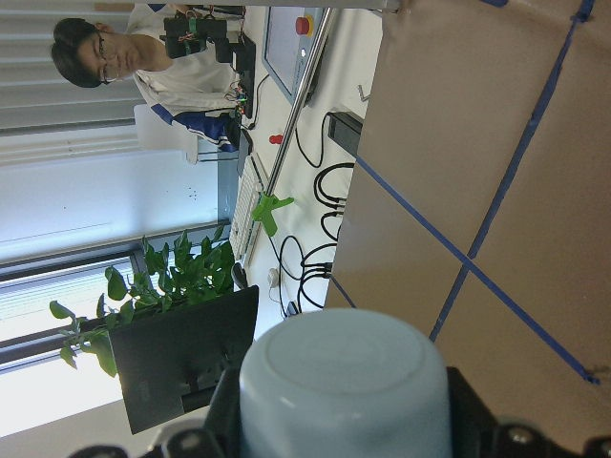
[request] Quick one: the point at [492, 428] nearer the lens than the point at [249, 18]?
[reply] Yes
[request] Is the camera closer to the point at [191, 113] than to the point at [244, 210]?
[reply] No
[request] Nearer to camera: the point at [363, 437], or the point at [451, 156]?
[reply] point at [363, 437]
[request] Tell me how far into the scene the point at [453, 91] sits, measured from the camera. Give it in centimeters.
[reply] 46.2
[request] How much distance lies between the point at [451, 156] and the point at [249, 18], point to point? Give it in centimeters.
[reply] 80.4
